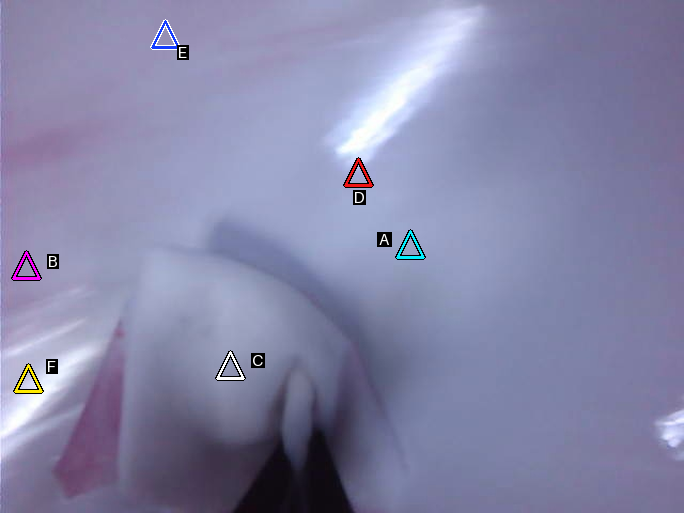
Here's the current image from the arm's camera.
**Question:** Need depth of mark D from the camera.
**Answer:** roughly 10.3 centimetres

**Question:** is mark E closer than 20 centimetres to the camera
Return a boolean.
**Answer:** true

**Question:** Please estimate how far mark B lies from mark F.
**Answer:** roughly 2.5 centimetres

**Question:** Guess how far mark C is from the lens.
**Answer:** roughly 10.5 centimetres

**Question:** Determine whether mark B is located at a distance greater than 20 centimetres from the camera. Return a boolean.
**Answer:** false

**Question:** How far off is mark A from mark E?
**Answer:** roughly 6.7 centimetres

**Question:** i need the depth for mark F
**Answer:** roughly 10.6 centimetres

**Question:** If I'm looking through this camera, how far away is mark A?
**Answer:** roughly 10.5 centimetres

